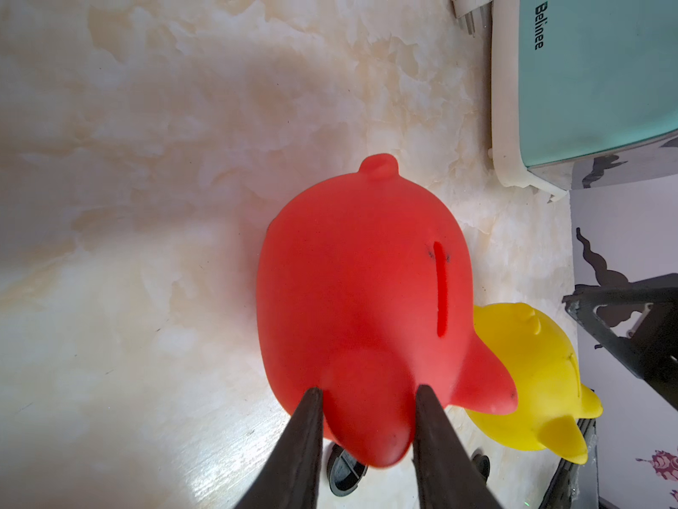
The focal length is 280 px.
Compute the norm of the vector from the glossy red plastic piggy bank at (363, 286) to point (293, 191). Report lengths in cm. 11 cm.
Looking at this photo, is point (537, 375) farther from the camera than the glossy red plastic piggy bank at (363, 286)? Yes.
Guess how far point (647, 81) is from the lens. Report lengths in cm. 21 cm.
Find the distance between point (565, 361) and point (106, 458). Report lengths in cm. 29 cm.
So how far away from us is point (106, 458) in this picture? Report lengths in cm. 14 cm.
Quick one: depth of point (431, 398)? Report lengths in cm. 9 cm.
